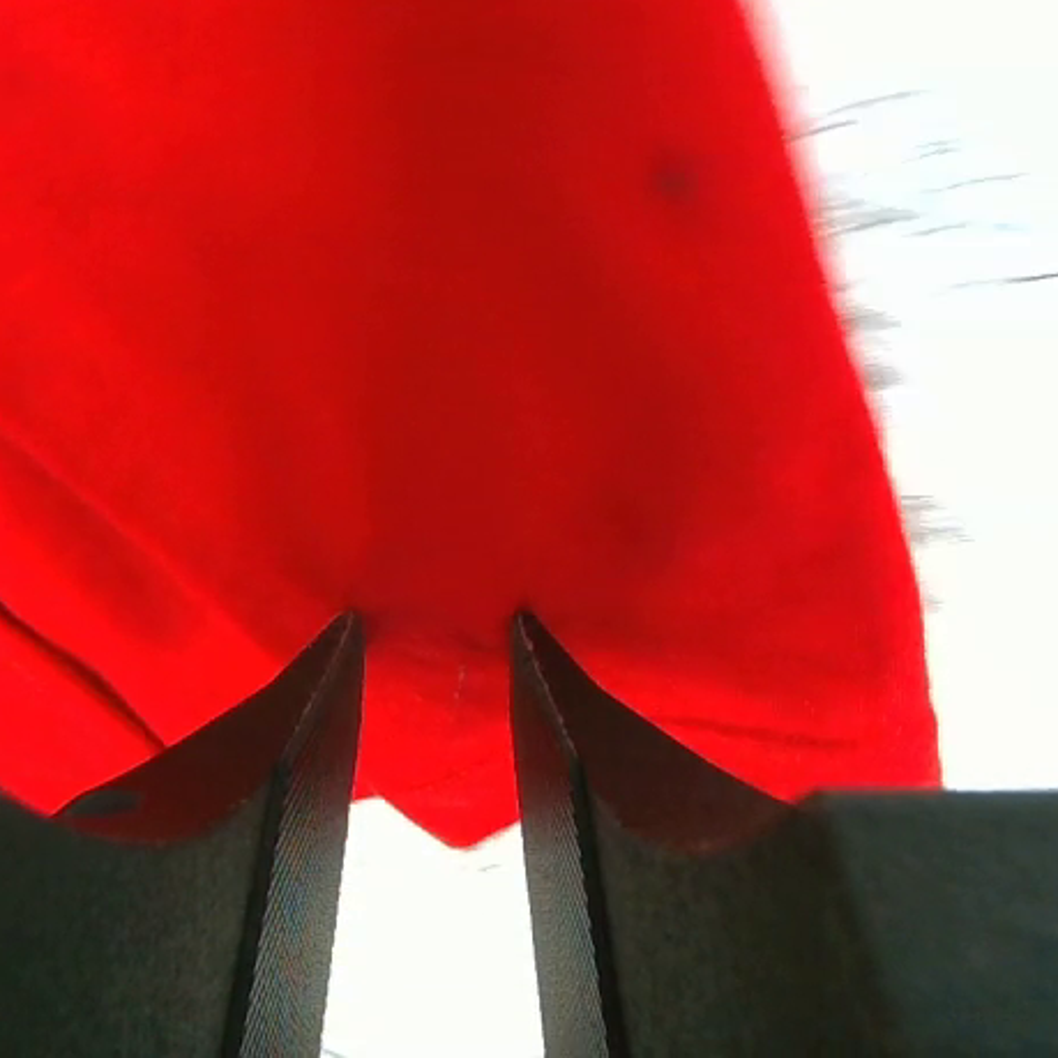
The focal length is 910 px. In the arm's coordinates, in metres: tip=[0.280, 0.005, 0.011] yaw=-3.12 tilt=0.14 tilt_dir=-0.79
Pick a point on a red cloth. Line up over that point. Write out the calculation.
Red cloth: pixel (180, 307)
Spot straight below the gripper: (432, 631)
Gap right in the image ≈ -0.032 m
Gap up in the image ≈ 0.057 m
Image right, in the arm's axes = (cos(yaw), sin(yaw)) = (cos(-3.12), sin(-3.12)) = (-1.000, -0.022)
Image up, in the arm's axes = (-sin(yaw), cos(yaw)) = (0.022, -1.000)
Move = gap right × image right + gap up × image up = -0.032 × (-1.000, -0.022) + 0.057 × (0.022, -1.000) = (0.033, -0.056) m
Goal = tip + move = (0.280, 0.005) + (0.033, -0.056) = (0.313, -0.051) m
Distance to move = √(0.033² + (-0.056)²) = 0.065 m
Already lined up (within 0.02 m)? 0.065 ≥ 0.02, so no
